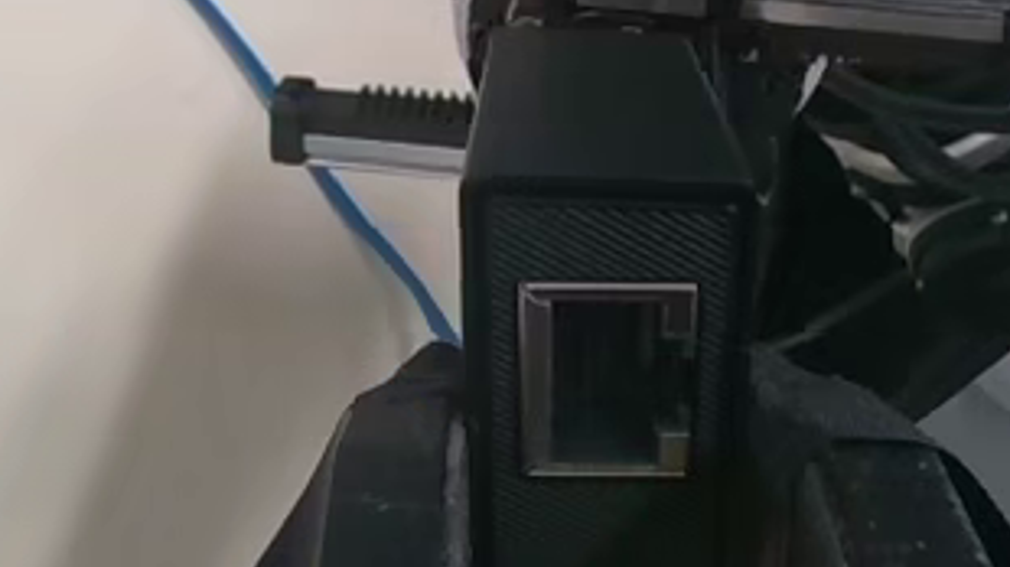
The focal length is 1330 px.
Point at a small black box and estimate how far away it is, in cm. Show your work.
Pixel: (614, 382)
Endpoints: (470, 443), (734, 443)
Apparent size = 734 - 470 = 264 px
Real size ≈ 1.7 cm
Distance from the camera = focal length × real size / apparent size = 1330 × 1.7 / 264 = 8.6 cm
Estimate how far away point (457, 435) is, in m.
0.085
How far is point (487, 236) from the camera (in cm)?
8.5
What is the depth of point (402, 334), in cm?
38.4
